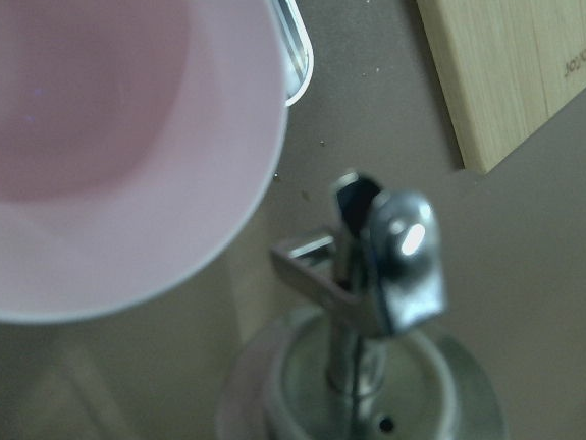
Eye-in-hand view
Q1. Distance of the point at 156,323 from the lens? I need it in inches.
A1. 9.2 inches

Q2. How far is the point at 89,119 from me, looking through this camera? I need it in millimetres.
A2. 145 millimetres

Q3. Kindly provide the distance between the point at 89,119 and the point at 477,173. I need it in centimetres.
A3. 25.4 centimetres

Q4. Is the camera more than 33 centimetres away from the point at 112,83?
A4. No

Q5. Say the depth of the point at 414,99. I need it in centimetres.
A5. 26.9 centimetres

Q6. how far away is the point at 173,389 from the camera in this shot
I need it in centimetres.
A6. 25.1 centimetres

